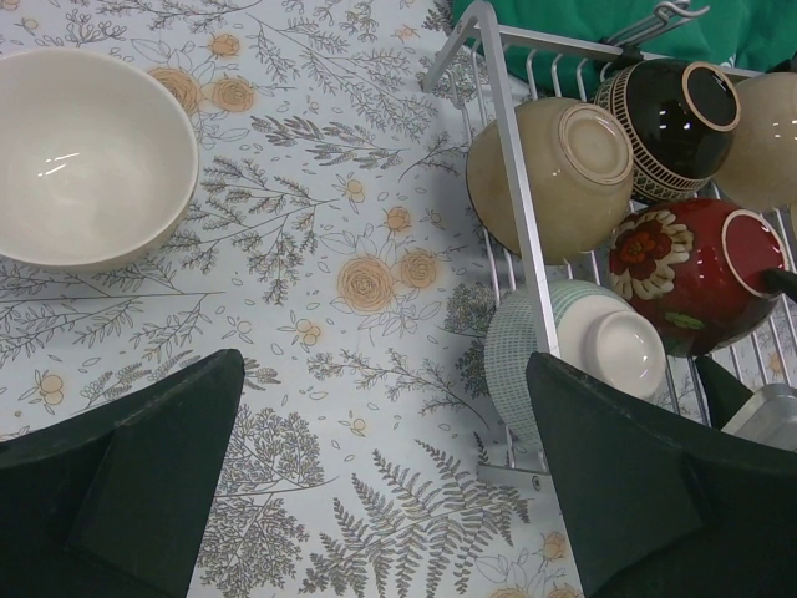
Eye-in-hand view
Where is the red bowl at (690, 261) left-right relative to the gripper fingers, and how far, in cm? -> 18.7 cm right, more or less.
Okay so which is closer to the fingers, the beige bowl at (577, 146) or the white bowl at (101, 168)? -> Looks like the beige bowl.
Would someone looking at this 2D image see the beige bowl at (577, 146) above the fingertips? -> Yes.
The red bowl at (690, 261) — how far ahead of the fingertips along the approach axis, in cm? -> 13.1 cm more.
